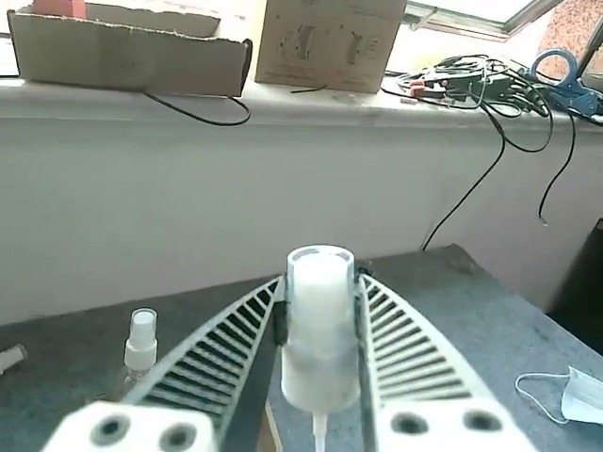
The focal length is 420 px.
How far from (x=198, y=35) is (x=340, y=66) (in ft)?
0.563

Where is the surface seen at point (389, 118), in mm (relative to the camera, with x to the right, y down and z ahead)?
(111, -135, 533)

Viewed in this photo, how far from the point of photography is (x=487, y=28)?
37.47 inches

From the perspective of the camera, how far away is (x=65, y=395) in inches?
15.99

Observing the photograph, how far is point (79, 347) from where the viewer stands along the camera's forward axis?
1.502 feet

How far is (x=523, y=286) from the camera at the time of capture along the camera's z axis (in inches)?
40.72

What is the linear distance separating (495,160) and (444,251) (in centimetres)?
18.2

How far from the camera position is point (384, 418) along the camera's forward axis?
0.254 ft

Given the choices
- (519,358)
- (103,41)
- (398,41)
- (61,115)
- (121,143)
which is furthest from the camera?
(398,41)

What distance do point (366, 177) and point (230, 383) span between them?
1.804ft

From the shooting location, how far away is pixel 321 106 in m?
0.479

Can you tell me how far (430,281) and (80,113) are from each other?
542mm

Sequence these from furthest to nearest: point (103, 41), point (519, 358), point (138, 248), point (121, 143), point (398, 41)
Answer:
point (398, 41), point (519, 358), point (138, 248), point (121, 143), point (103, 41)

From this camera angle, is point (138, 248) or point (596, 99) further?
point (596, 99)

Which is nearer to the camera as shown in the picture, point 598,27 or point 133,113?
point 133,113

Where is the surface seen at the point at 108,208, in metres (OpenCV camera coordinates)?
(-0.205, -0.019, 0.456)

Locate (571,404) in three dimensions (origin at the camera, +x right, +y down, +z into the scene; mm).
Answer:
(321, 212, 504)

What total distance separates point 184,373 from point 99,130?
1.257 feet

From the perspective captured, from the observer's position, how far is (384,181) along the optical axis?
644 mm

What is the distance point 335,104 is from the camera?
491 mm

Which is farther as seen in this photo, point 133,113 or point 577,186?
point 577,186

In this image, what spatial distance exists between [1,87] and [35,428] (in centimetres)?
29.2

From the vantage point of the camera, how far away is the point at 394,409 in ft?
0.265
